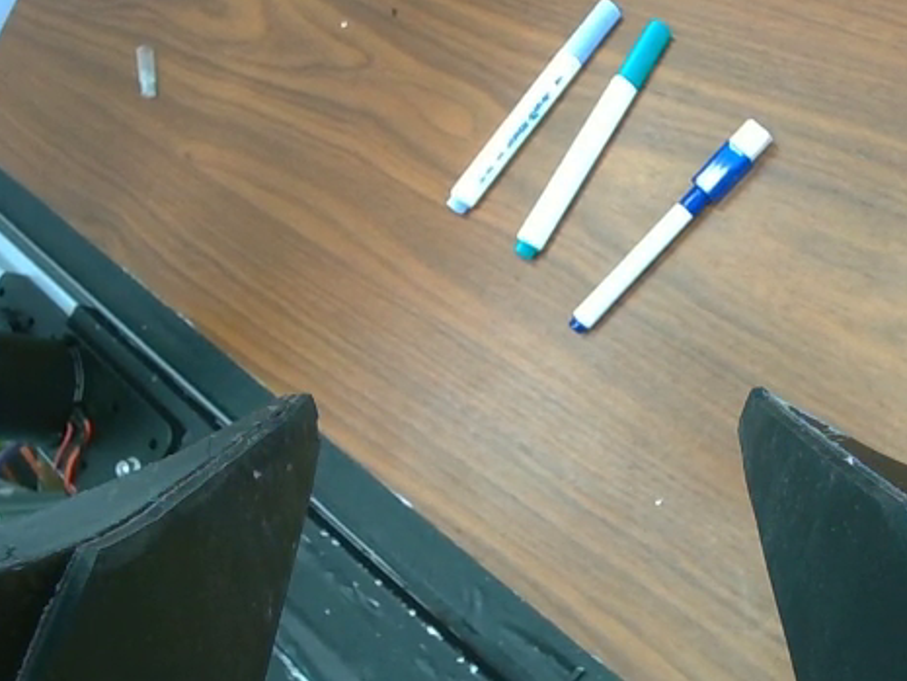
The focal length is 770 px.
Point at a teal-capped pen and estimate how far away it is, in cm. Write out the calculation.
Location: (619, 96)
Edges: (521, 256), (663, 22)
Size in the image = √((663 − 521)² + (256 − 22)²) = 274 px
True size ≈ 12.3 cm
Distance from the camera = focal length × true size / size in the image = 770 × 12.3 / 274 = 34.6 cm
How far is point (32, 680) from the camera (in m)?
0.07
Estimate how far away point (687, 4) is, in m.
0.35
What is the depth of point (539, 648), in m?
0.33
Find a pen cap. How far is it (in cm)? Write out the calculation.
Location: (605, 14)
Edges: (574, 53), (613, 5)
Size in the image = √((613 − 574)² + (53 − 5)²) = 62 px
True size ≈ 2.9 cm
Distance from the camera = focal length × true size / size in the image = 770 × 2.9 / 62 = 36.0 cm
